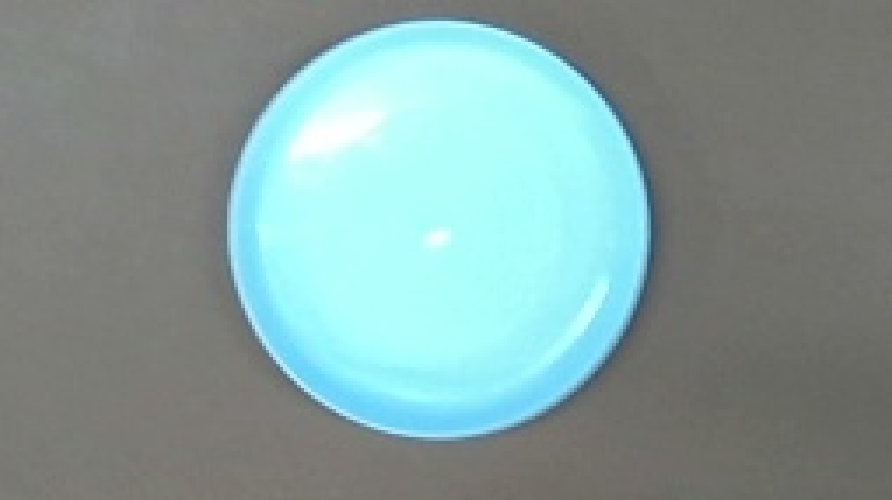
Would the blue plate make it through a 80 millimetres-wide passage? nope
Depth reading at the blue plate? About 612 millimetres.
